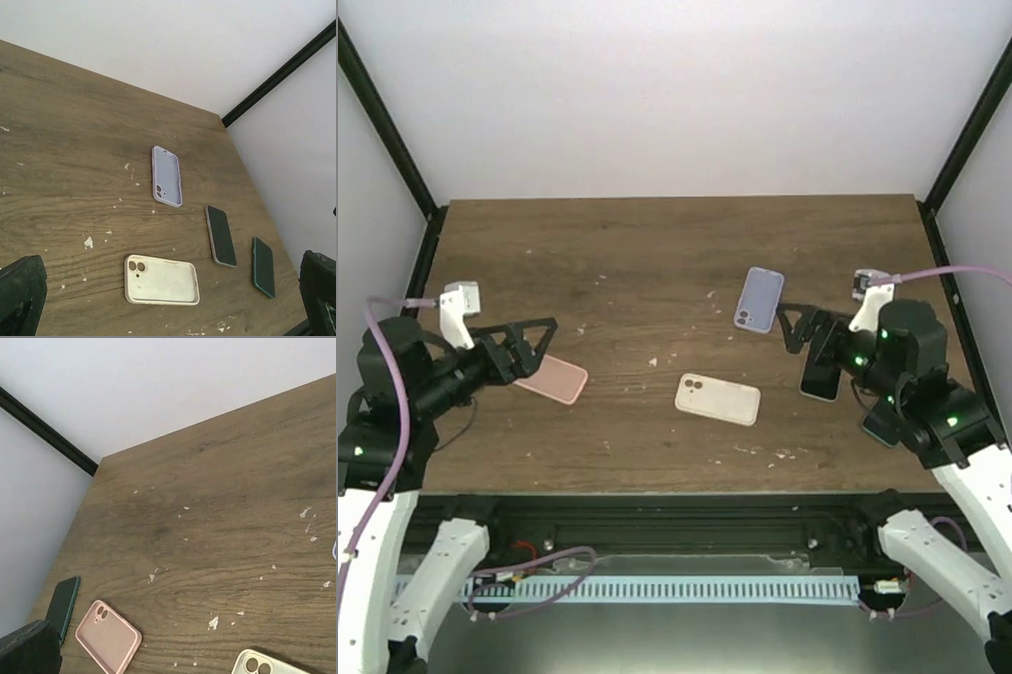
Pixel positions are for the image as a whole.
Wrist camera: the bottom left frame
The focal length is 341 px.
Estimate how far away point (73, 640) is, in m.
0.612
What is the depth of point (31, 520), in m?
0.839
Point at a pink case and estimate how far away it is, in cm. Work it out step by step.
Position in the image: (108, 637)
Opposite edges: (91, 657), (124, 619)
Apparent span = sqrt((124 - 91)^2 + (657 - 619)^2) = 50 px
Real span: about 8.2 cm
Distance = focal length * real span / apparent span = 341 * 8.2 / 50 = 55.9 cm
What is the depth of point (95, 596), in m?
0.645
